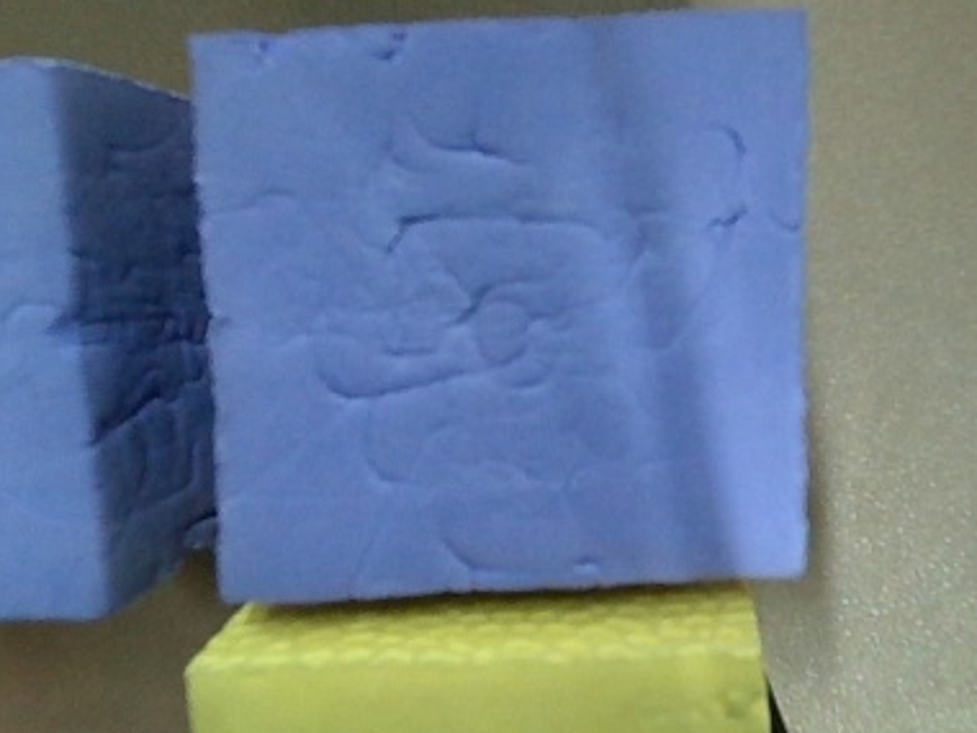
Determine the physical width of the purple block at column 505, row 245. Answer in a sentence.
=> For the purple block at column 505, row 245, the width is 59 millimetres.
Distance of the purple block at column 505, row 245 from the lens? Answer in a sentence.
=> The camera sees the purple block at column 505, row 245 at a depth of 101 millimetres.
